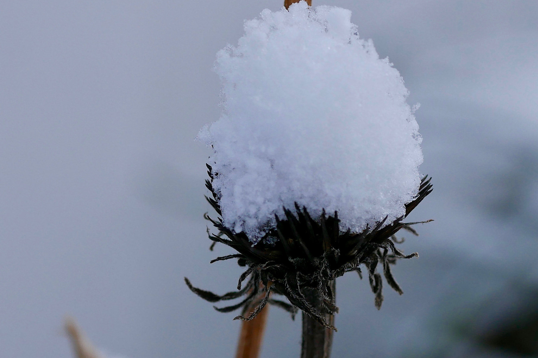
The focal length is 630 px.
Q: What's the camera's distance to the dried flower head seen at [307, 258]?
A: around 8.9 cm
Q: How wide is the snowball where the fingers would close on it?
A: around 3.0 cm
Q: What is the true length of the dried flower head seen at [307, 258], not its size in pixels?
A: around 3.7 cm
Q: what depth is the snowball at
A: around 8.8 cm
